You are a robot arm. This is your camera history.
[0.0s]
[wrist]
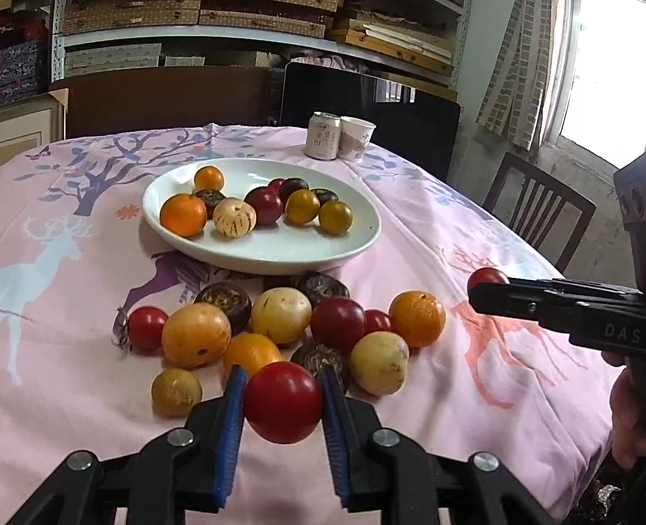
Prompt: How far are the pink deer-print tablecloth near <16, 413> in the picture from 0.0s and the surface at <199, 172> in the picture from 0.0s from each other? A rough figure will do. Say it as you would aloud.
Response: thirty-two centimetres

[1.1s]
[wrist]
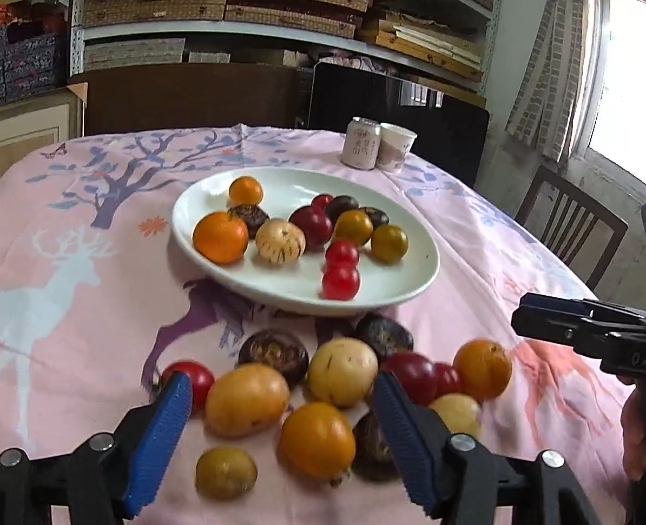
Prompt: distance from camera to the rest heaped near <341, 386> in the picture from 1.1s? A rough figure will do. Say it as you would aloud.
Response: eighteen centimetres

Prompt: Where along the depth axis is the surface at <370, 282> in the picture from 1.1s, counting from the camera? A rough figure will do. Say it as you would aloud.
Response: twenty-nine centimetres

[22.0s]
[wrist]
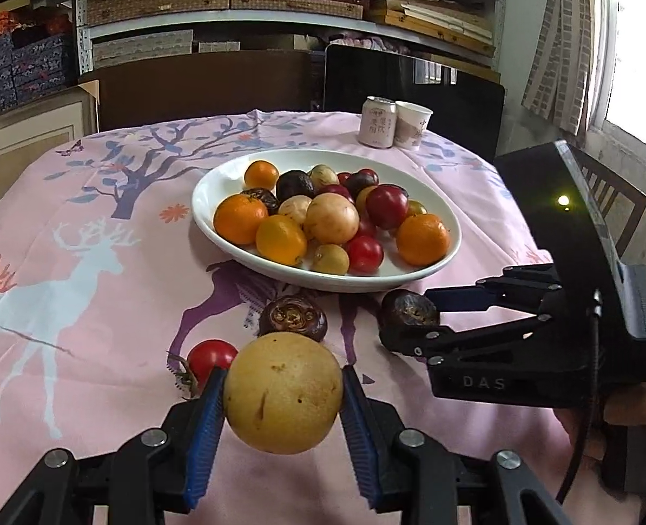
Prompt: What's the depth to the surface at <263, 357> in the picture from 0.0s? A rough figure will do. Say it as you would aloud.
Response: eighteen centimetres

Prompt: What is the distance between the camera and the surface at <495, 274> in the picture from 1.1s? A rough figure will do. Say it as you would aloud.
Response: thirty-seven centimetres

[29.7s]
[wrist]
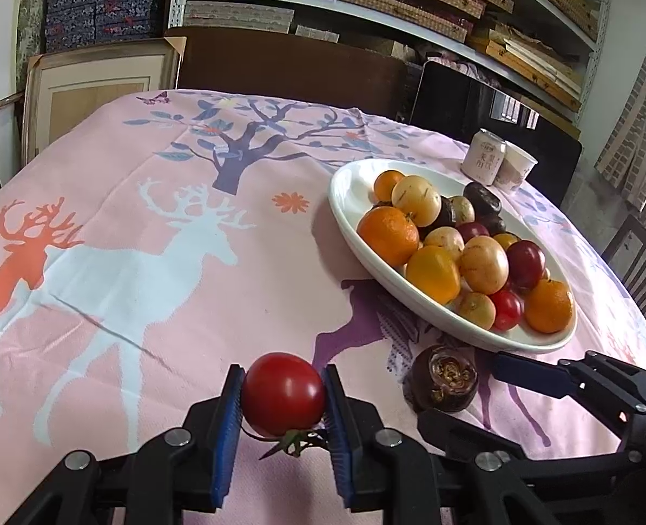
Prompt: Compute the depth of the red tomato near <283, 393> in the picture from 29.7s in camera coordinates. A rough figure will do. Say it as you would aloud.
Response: ten centimetres

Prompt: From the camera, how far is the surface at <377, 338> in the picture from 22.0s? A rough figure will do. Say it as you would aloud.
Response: twenty-two centimetres

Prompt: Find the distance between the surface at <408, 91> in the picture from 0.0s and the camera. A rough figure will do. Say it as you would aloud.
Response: one hundred forty centimetres

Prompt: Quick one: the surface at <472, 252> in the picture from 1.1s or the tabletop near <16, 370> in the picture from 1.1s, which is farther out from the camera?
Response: the surface at <472, 252> in the picture from 1.1s

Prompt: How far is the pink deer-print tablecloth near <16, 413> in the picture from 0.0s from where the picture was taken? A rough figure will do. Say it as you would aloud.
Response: twelve centimetres

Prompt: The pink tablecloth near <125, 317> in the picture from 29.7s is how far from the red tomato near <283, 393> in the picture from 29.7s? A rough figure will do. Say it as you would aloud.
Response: eleven centimetres

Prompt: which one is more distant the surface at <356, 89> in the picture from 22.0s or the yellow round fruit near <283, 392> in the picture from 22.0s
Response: the surface at <356, 89> in the picture from 22.0s

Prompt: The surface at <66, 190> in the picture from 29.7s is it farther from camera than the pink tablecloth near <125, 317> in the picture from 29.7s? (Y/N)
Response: Y

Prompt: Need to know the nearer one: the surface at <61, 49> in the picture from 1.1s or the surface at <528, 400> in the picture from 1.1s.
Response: the surface at <528, 400> in the picture from 1.1s

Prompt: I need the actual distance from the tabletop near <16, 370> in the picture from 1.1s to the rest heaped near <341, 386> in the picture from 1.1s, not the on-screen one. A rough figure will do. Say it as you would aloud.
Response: twenty-one centimetres

